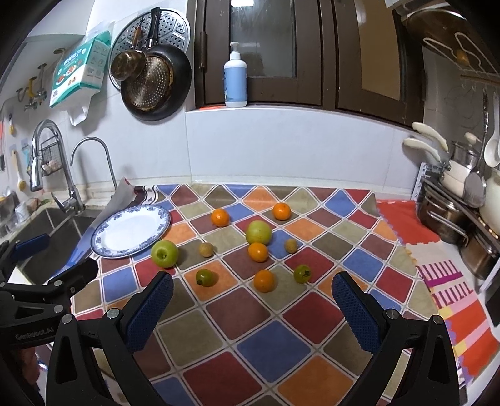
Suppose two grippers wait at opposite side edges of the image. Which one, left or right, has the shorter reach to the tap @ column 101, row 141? left
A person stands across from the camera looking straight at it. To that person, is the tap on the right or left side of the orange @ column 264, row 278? right
